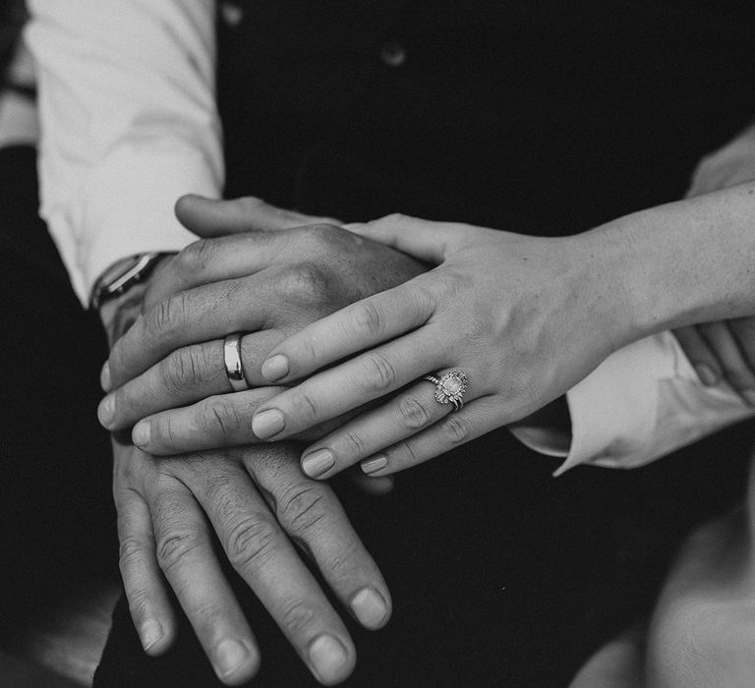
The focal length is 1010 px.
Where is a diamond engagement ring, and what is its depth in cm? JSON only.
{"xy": [449, 387], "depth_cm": 42.2}
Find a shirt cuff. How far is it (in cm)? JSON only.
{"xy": [130, 208], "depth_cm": 53.6}
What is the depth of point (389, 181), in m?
0.577
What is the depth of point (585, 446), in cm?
47.0
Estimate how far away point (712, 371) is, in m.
0.486
